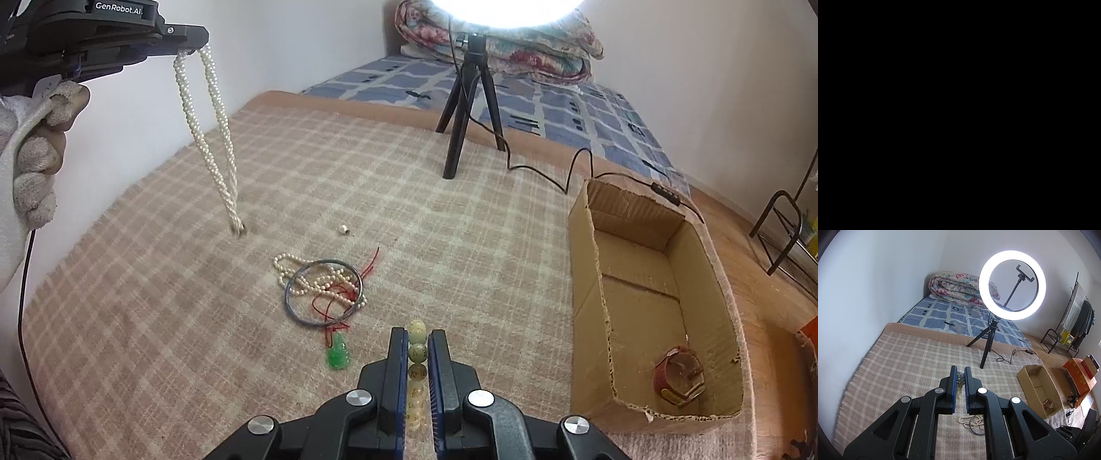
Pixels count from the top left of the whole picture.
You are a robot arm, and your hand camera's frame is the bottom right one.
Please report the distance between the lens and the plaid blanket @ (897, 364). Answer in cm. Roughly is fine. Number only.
34

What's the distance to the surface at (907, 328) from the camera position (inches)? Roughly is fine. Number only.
20

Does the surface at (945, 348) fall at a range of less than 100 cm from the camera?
yes

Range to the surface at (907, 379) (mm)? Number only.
308

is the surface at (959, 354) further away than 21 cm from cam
yes

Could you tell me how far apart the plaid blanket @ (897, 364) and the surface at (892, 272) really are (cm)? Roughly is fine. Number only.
41

